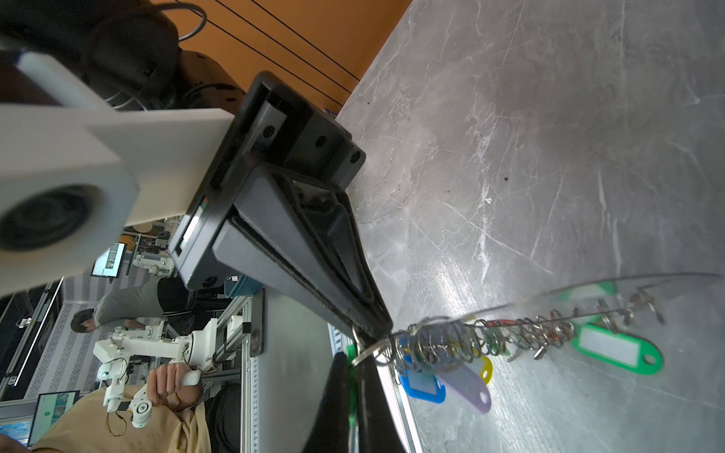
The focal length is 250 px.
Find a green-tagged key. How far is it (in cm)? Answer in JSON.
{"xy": [625, 351], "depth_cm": 18.5}
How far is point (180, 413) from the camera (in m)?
0.858
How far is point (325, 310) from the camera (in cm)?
10.2
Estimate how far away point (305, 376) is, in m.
0.485
